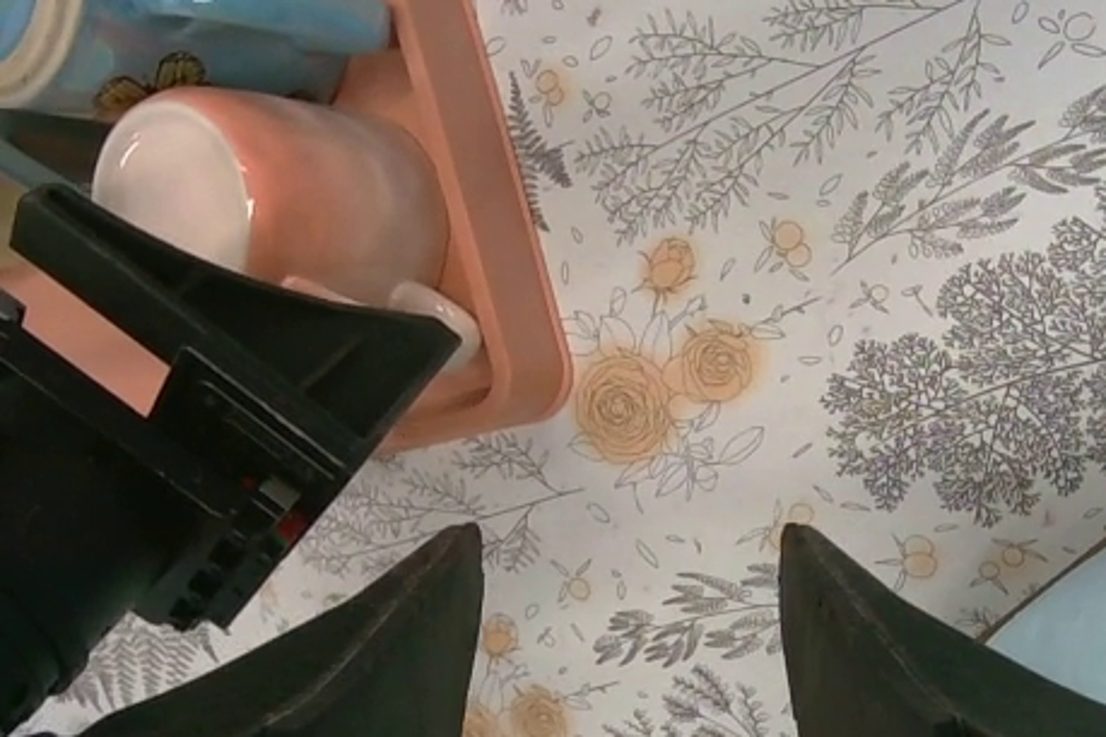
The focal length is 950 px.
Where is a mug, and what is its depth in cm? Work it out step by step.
Pixel: (302, 196)
Opposite edges: (128, 115), (445, 257)
Apparent size = √((445 − 128)² + (257 − 115)²) = 347 px
Actual size ≈ 11.2 cm
Depth = focal length × actual size / apparent size = 950 × 11.2 / 347 = 30.7 cm
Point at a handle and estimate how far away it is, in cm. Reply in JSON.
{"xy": [324, 15], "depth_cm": 29.4}
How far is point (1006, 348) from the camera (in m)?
0.301
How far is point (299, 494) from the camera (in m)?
0.242
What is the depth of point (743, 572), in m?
0.350
